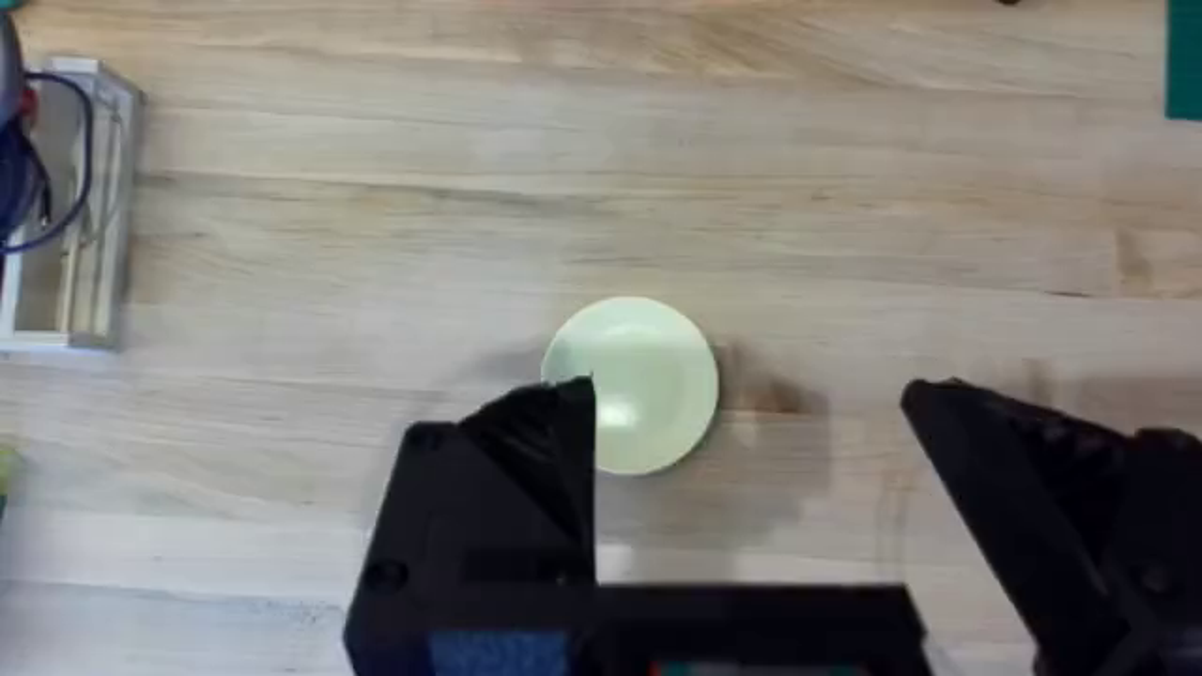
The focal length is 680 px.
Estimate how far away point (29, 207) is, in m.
0.421
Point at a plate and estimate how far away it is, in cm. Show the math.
Location: (628, 340)
Endpoints: (591, 305), (684, 455)
Size in the image = sqrt((684 - 591)**2 + (455 - 305)**2) = 176 px
True size ~ 11.5 cm
Depth = focal length * true size / size in the image = 680 * 11.5 / 176 = 44.4 cm
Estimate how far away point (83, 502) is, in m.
0.443
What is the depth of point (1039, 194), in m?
0.461
